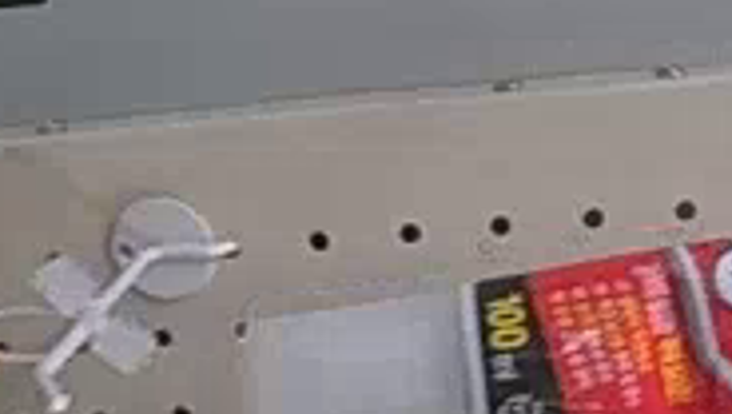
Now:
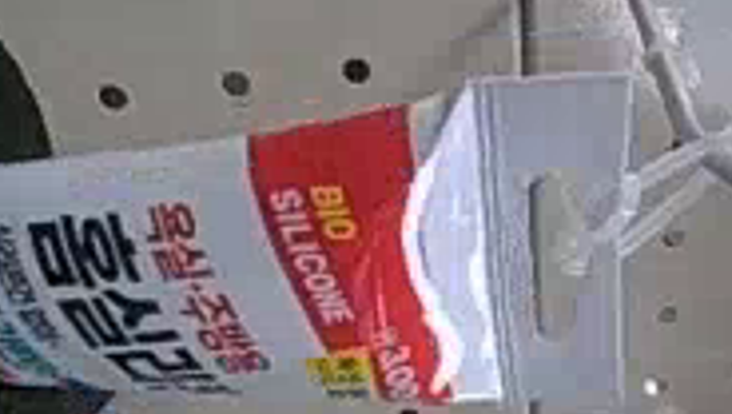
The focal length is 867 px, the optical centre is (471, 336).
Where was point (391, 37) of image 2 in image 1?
out of view
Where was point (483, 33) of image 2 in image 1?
out of view
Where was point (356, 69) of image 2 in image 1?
out of view
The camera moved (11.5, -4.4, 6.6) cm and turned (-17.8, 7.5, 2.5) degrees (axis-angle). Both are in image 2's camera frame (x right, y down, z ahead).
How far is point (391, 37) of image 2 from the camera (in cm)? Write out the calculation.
Match in image 1: out of view, so can't triangulate
Depth ~ 20.0 cm
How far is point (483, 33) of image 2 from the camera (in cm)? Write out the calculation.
Match in image 1: out of view, so can't triangulate
Depth ~ 20.3 cm
